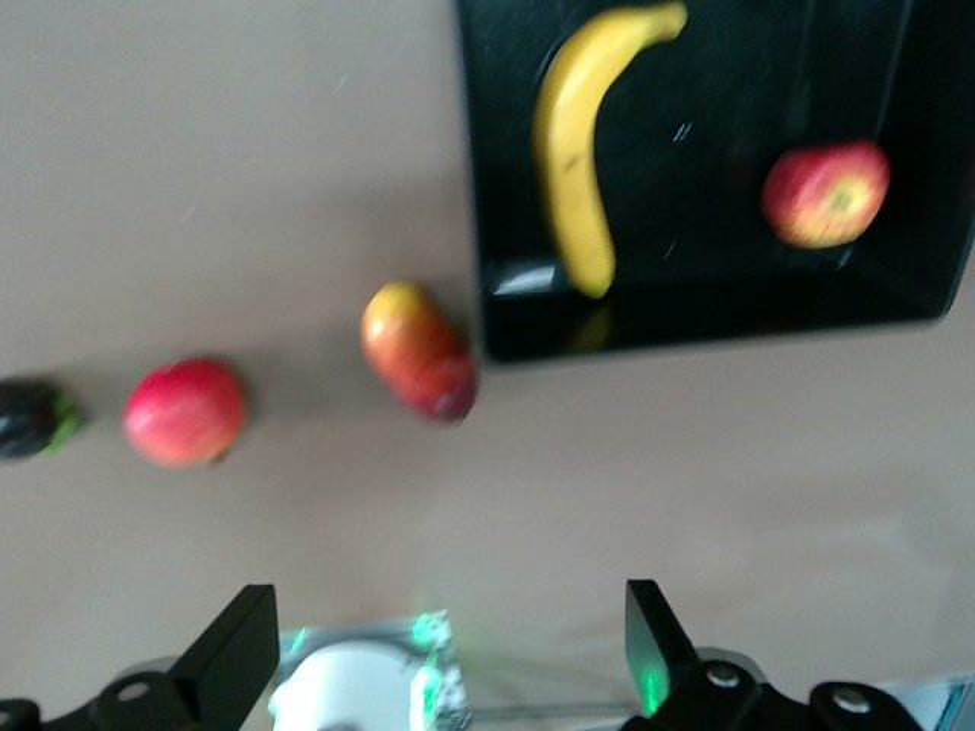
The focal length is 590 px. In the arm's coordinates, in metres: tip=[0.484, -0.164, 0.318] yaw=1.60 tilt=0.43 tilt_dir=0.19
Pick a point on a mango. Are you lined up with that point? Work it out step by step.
Mango: at (419, 351)
Where the gripper would land: (444, 244)
Error right in the image: about -0.022 m
Error up in the image: about -0.063 m
Image right, in the arm's axes = (cos(yaw), sin(yaw)) = (cos(1.60), sin(1.60)) = (-0.029, 1.000)
Image up, in the arm's axes = (-sin(yaw), cos(yaw)) = (-1.000, -0.029)
Move = error right * image right + error up * image up = -0.022 * (-0.029, 1.000) + (-0.063) * (-1.000, -0.029) = (0.064, -0.020) m
Target = tip + move = (0.484, -0.164) + (0.064, -0.020) = (0.548, -0.184) m
Length of the move = sqrt(0.064^2 + (-0.020)^2) = 0.067 m
Lined up (within 0.02 m)? 0.067 >= 0.02, so no
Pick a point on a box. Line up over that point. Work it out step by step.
Box: at (686, 328)
Where the gripper would land: (444, 244)
Error right in the image: about 0.162 m
Error up in the image: about -0.041 m
Image right, in the arm's axes = (cos(yaw), sin(yaw)) = (cos(1.60), sin(1.60)) = (-0.029, 1.000)
Image up, in the arm's axes = (-sin(yaw), cos(yaw)) = (-1.000, -0.029)
Move = error right * image right + error up * image up = 0.162 * (-0.029, 1.000) + (-0.041) * (-1.000, -0.029) = (0.036, 0.163) m
Target = tip + move = (0.484, -0.164) + (0.036, 0.163) = (0.520, -0.001) m
Length of the move = sqrt(0.036^2 + 0.163^2) = 0.167 m
Lined up already (within 0.02 m)? 0.167 >= 0.02, so no
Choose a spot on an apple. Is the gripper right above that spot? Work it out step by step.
Apple: at (824, 195)
Where the gripper would land: (444, 244)
Error right in the image: about 0.256 m
Error up in the image: about 0.040 m
Image right, in the arm's axes = (cos(yaw), sin(yaw)) = (cos(1.60), sin(1.60)) = (-0.029, 1.000)
Image up, in the arm's axes = (-sin(yaw), cos(yaw)) = (-1.000, -0.029)
Move = error right * image right + error up * image up = 0.256 * (-0.029, 1.000) + 0.040 * (-1.000, -0.029) = (-0.047, 0.255) m
Target = tip + move = (0.484, -0.164) + (-0.047, 0.255) = (0.437, 0.091) m
Length of the move = sqrt((-0.047)^2 + 0.255^2) = 0.259 m
Lined up (within 0.02 m)? 0.259 >= 0.02, so no
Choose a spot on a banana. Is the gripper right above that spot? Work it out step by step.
Banana: at (572, 145)
Where the gripper would land: (444, 244)
Error right in the image: about 0.087 m
Error up in the image: about 0.073 m
Image right, in the arm's axes = (cos(yaw), sin(yaw)) = (cos(1.60), sin(1.60)) = (-0.029, 1.000)
Image up, in the arm's axes = (-sin(yaw), cos(yaw)) = (-1.000, -0.029)
Move = error right * image right + error up * image up = 0.087 * (-0.029, 1.000) + 0.073 * (-1.000, -0.029) = (-0.076, 0.085) m
Target = tip + move = (0.484, -0.164) + (-0.076, 0.085) = (0.408, -0.079) m
Length of the move = sqrt((-0.076)^2 + 0.085^2) = 0.114 m
Lined up (within 0.02 m)? 0.114 >= 0.02, so no
